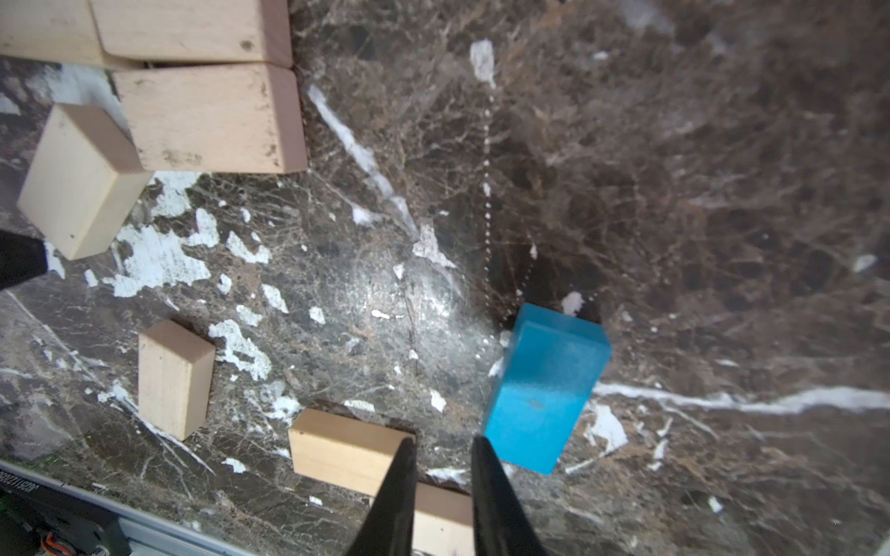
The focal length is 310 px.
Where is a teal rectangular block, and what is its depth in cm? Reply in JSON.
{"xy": [557, 354], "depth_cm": 10.5}
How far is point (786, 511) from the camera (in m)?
0.125
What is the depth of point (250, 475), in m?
0.198
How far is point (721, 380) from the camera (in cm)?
11.2
